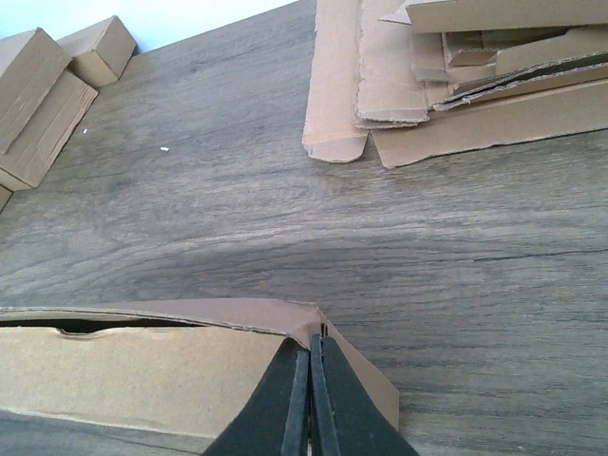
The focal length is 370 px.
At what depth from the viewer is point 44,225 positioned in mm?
429

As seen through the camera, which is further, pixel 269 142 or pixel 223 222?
pixel 269 142

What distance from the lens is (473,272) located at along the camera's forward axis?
8.95 inches

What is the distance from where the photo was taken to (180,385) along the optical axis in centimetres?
11.3

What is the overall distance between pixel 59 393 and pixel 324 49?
1.279 feet

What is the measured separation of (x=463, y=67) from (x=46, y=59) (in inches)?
20.84

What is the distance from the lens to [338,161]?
1.031 ft

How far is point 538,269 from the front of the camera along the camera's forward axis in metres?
0.215

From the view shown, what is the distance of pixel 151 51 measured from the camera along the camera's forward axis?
0.579 meters

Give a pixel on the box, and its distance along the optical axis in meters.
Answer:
[133,370], 0.120 meters

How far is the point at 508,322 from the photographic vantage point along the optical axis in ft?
0.677

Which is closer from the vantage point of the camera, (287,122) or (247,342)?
(247,342)

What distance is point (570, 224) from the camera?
221mm

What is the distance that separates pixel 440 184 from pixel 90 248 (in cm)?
33.8

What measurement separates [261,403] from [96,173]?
465 millimetres

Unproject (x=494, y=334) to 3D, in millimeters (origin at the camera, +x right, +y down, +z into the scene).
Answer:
(108, 60, 206)

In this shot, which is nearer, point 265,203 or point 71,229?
point 265,203

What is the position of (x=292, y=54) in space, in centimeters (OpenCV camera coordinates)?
(-1.2, -20.2, 42.9)
